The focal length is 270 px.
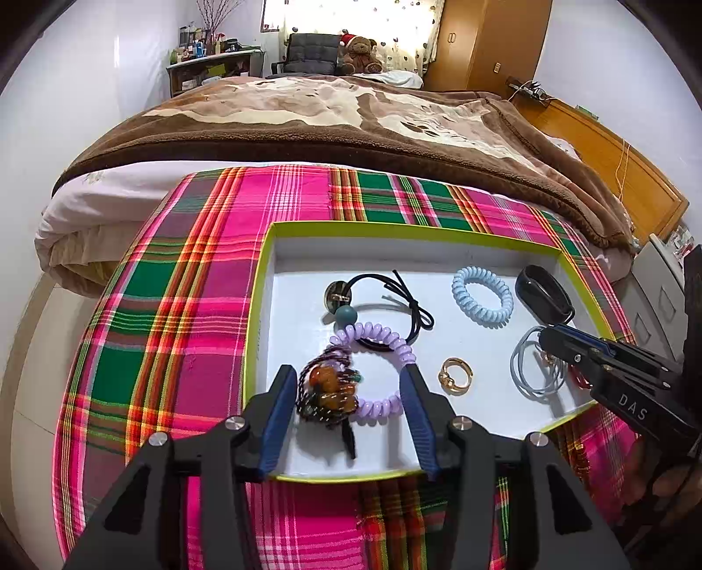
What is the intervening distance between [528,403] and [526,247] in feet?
0.465

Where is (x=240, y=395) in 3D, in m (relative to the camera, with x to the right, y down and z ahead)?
(-0.057, 0.050, 0.130)

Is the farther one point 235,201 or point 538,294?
point 235,201

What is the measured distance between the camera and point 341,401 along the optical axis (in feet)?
0.368

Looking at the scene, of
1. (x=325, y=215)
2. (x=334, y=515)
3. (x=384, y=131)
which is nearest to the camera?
(x=334, y=515)

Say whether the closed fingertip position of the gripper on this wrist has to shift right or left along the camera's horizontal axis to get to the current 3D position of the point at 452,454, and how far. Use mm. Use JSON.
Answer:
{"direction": "right", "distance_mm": 32}

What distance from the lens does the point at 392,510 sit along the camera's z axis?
0.337ft

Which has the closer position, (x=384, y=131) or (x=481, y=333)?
(x=481, y=333)

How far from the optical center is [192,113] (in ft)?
1.554

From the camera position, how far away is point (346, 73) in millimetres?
1585

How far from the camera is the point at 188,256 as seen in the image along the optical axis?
18.2 centimetres

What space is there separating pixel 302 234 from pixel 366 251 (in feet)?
0.154

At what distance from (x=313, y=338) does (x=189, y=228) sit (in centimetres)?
15.2

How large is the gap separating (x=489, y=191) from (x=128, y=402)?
1.849 ft

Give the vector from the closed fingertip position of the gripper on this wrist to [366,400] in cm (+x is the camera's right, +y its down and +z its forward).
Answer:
(1.1, 1.8, 0.5)

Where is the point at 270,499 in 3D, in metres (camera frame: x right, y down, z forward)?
(-0.036, 0.094, 0.100)

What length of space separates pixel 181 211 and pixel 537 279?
1.138ft

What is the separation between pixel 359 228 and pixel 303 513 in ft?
0.571

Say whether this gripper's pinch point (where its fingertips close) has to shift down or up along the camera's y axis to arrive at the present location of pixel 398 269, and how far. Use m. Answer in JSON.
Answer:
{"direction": "up", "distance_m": 0.058}

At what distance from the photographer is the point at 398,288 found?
0.565ft

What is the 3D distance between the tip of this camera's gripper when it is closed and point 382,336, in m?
0.032

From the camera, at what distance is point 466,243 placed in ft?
0.651

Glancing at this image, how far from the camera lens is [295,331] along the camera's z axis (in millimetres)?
157

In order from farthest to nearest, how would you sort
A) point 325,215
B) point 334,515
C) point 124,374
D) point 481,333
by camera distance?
point 325,215, point 481,333, point 124,374, point 334,515

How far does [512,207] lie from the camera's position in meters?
0.305

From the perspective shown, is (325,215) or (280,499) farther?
(325,215)

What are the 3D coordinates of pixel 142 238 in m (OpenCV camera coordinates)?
(-0.182, -0.057, 0.186)
